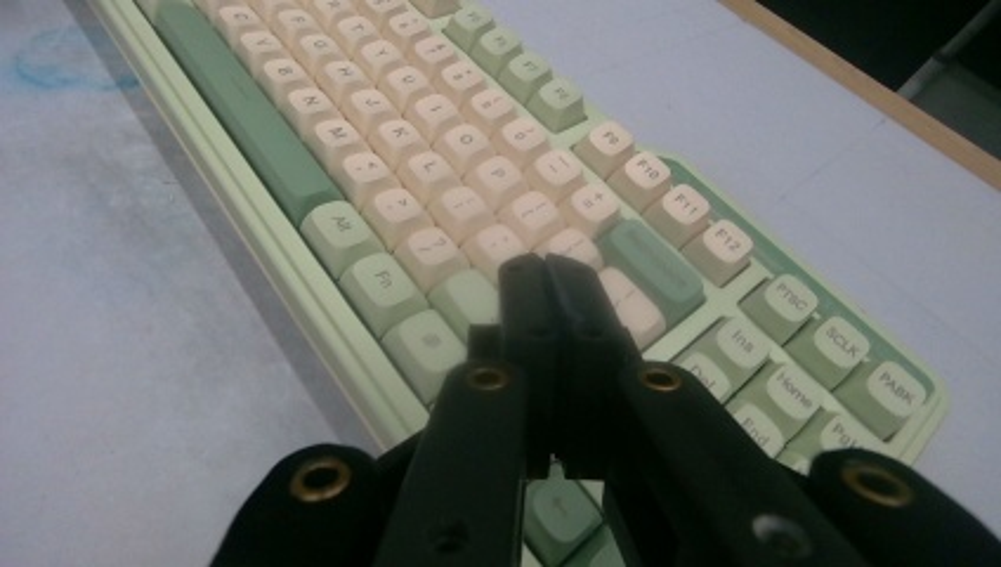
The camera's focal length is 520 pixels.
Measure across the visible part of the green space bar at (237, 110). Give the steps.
Physical size ≈ 1.6 cm
Endpoints: (223, 122), (260, 93)
Size in pixels = √((260 − 223)² + (122 − 93)²) = 47 px
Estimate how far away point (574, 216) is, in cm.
17.4
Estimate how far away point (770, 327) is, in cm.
16.4
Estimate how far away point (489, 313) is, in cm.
14.6
